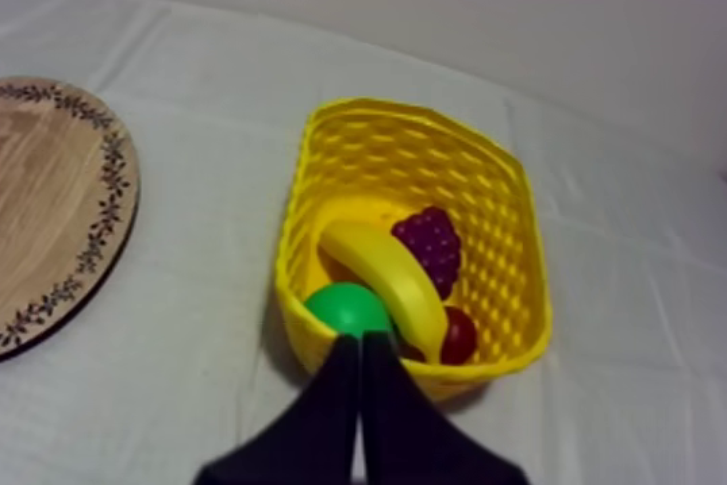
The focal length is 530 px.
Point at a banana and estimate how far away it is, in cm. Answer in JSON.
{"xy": [385, 268], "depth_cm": 34.8}
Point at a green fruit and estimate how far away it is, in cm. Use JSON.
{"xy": [346, 311], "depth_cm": 32.3}
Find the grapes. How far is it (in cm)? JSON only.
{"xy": [430, 241], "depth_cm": 40.2}
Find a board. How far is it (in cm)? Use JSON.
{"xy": [6, 214], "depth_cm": 35.0}
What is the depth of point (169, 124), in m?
0.457
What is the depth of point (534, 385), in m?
0.405
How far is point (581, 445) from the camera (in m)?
0.382
